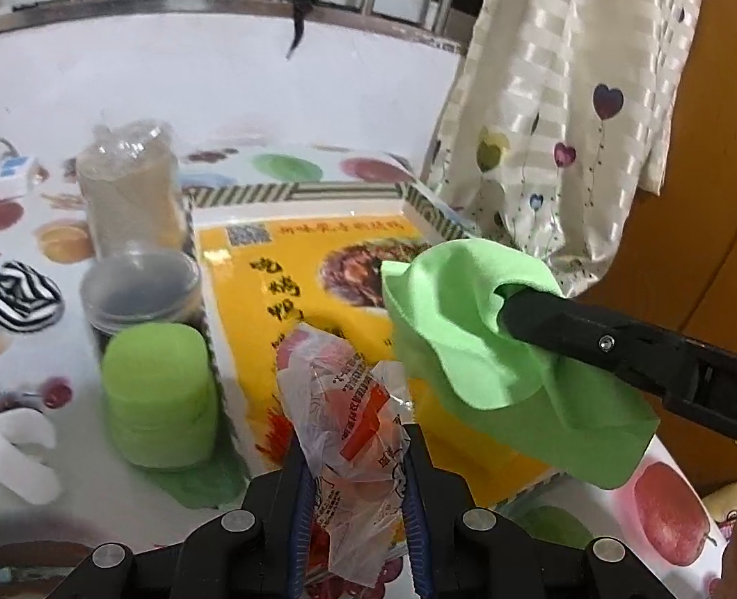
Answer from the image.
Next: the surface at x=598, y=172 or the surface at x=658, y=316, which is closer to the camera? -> surface at x=598, y=172
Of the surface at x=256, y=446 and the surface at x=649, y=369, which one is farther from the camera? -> surface at x=256, y=446
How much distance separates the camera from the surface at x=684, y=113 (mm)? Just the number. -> 690
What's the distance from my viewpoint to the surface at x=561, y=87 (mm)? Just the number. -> 645
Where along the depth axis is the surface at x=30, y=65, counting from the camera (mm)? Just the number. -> 363
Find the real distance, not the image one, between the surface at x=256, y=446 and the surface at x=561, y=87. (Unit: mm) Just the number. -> 751
